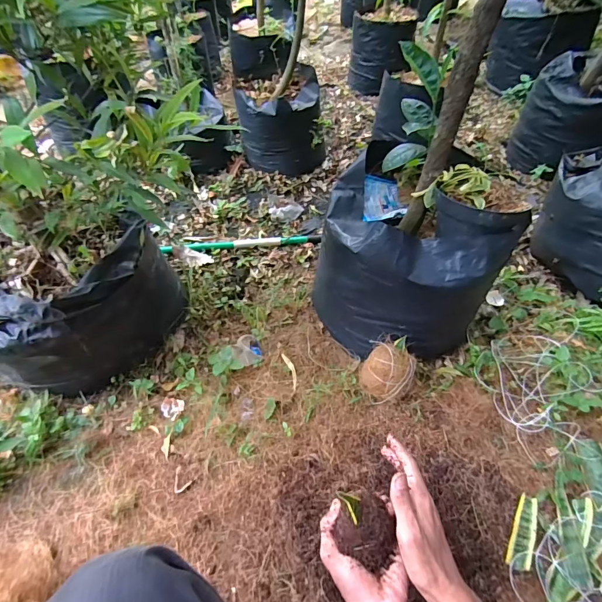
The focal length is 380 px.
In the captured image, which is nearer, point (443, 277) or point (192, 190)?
point (443, 277)

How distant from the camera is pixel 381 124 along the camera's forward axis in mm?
1218

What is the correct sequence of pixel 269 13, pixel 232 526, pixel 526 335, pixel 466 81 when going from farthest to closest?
pixel 269 13 → pixel 526 335 → pixel 232 526 → pixel 466 81

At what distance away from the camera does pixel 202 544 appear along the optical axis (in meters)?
0.578

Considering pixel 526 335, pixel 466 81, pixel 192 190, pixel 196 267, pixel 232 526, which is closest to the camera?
pixel 466 81

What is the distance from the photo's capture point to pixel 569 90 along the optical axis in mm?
1120

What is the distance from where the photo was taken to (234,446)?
66.7 cm

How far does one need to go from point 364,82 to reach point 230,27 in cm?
61.4

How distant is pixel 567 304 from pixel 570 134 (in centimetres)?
58.9

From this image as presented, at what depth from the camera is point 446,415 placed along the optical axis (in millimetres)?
704

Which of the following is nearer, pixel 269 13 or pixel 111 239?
pixel 111 239

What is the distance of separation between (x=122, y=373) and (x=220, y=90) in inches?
59.67

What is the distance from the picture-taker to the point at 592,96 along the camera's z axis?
1073 mm

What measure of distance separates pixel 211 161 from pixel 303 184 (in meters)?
0.328

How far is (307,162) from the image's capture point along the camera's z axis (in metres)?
1.269

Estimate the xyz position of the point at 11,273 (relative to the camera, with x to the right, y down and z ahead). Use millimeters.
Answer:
(-514, -48, 684)

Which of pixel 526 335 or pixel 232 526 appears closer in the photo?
pixel 232 526

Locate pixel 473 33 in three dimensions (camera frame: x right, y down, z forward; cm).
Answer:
(21.9, -34.1, 48.9)

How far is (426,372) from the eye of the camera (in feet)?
2.560

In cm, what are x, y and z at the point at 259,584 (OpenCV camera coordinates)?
(-5.9, 40.3, 54.6)

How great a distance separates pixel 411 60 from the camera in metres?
0.609

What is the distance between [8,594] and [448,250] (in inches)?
29.69

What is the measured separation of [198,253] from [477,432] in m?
0.777
